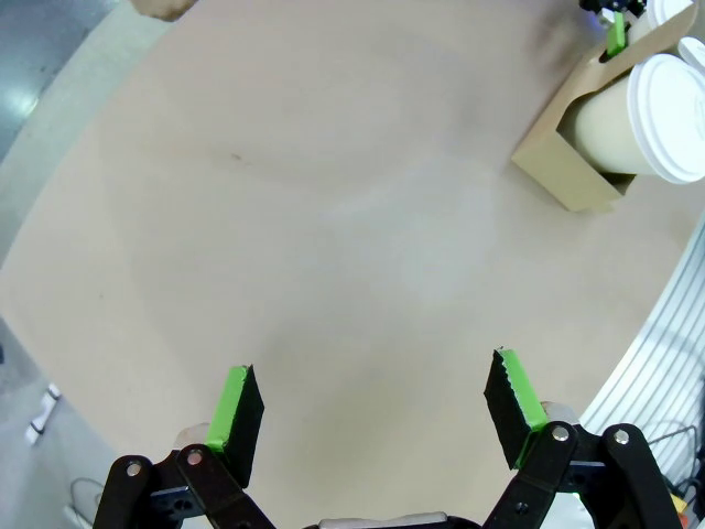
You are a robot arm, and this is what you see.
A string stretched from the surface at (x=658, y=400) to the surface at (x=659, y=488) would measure 64 cm.
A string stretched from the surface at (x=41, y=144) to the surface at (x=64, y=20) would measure 64 cm.
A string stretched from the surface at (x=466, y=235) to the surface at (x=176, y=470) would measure 32 cm.
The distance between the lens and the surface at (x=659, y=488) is 7 cm.
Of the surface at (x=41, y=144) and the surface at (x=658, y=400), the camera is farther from the surface at (x=41, y=144).
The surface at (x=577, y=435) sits 9 cm from the camera.
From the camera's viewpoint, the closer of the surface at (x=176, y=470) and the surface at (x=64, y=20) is the surface at (x=176, y=470).
